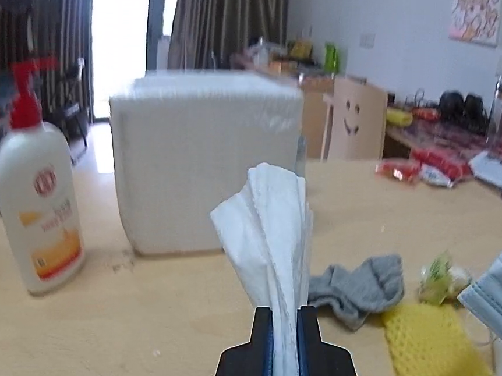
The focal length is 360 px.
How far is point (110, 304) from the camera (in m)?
0.279
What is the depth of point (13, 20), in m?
2.320
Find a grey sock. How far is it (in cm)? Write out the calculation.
Pixel: (360, 288)
Edges: (352, 269), (363, 324)
Apparent size = √((363 − 352)² + (324 − 269)²) = 56 px
Real size ≈ 4.8 cm
Depth = focal length × real size ÷ apparent size = 360 × 4.8 ÷ 56 = 30.9 cm
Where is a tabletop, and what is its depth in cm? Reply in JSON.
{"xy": [48, 373], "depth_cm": 20.4}
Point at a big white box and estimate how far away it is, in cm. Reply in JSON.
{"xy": [205, 163], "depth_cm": 31.1}
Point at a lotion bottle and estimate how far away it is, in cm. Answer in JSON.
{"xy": [39, 192], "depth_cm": 24.0}
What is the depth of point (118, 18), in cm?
289.8
